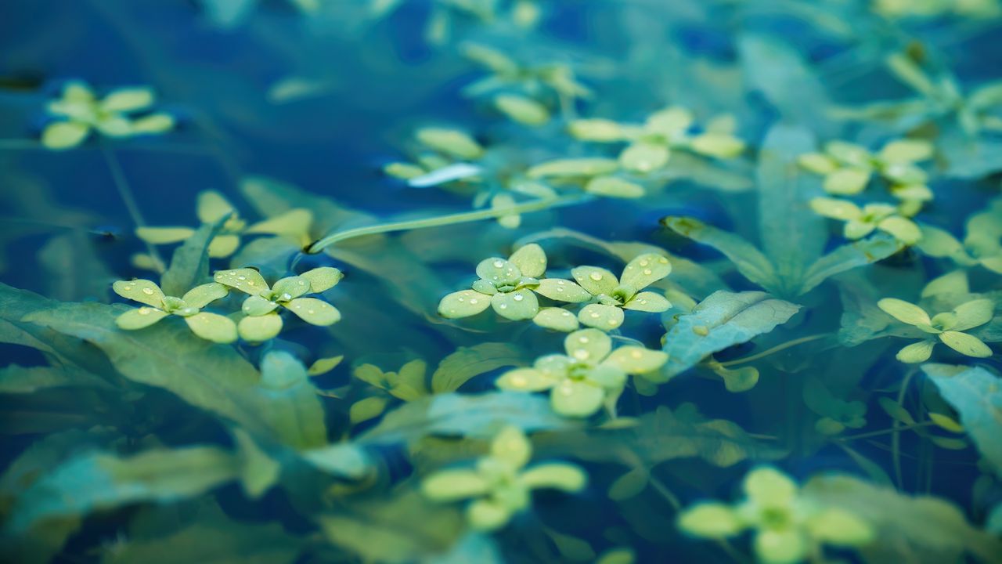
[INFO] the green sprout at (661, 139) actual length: 2.8 centimetres
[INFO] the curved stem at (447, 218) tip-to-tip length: 4.2 centimetres
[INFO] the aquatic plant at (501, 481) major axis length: 1.7 centimetres
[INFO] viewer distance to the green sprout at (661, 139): 15.0 centimetres
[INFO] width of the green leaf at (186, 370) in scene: 1.3 centimetres
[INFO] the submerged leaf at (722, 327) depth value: 11.6 centimetres
